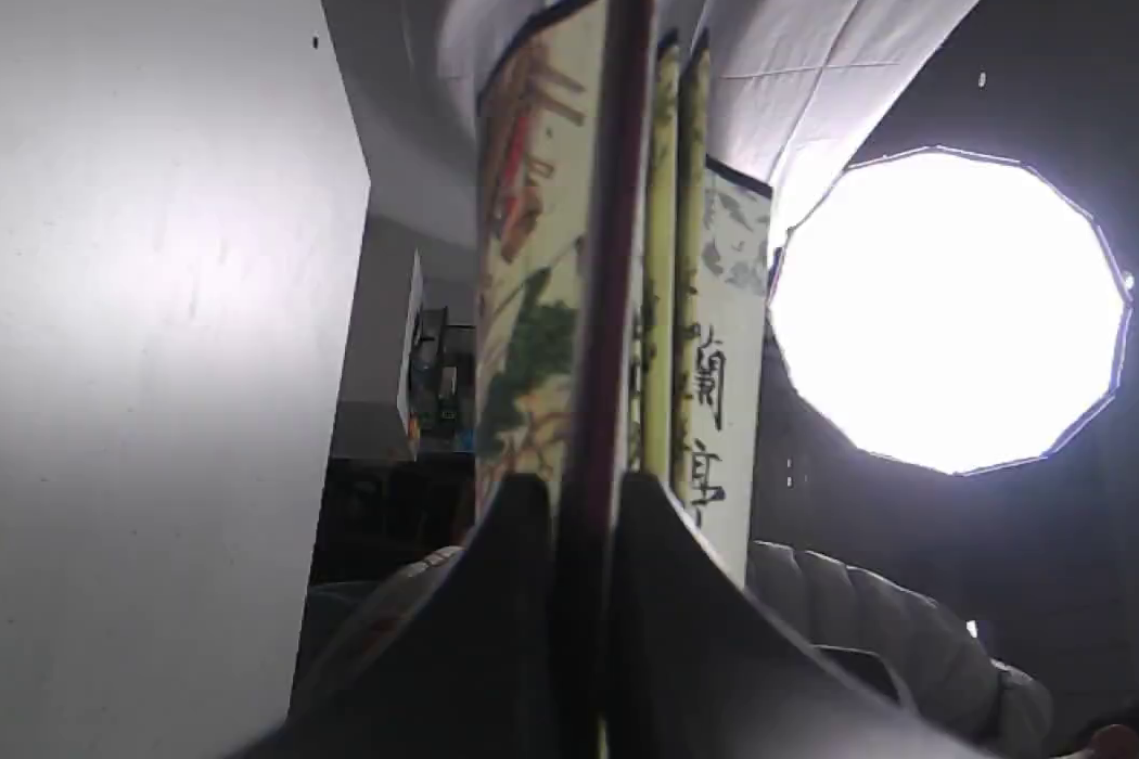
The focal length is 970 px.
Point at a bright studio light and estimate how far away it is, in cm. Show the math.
Pixel: (945, 309)
Opposite edges: (916, 464), (989, 156)
Apparent size = sqrt((989 - 916)^2 + (464 - 156)^2) = 317 px
True size ≈ 93.6 cm
Distance from the camera = focal length * true size / apparent size = 970 * 93.6 / 317 = 286.4 cm
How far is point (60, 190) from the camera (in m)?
0.25
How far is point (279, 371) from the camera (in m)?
0.48
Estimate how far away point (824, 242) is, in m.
2.93
